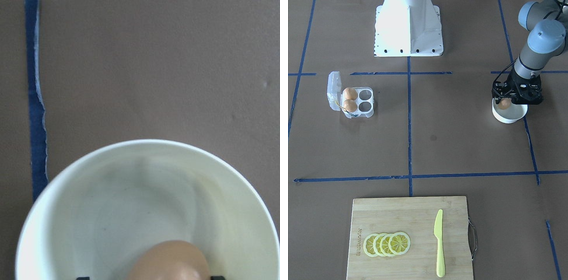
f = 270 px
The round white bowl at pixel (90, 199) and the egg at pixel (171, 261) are 5.7 cm apart.
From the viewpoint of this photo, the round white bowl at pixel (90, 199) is 15.9 cm away.
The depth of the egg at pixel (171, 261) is 15.1 cm.
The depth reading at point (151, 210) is 16.3 cm.
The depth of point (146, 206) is 16.2 cm.
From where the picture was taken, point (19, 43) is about 16.1 cm away.
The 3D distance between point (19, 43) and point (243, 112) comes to 14.2 cm.
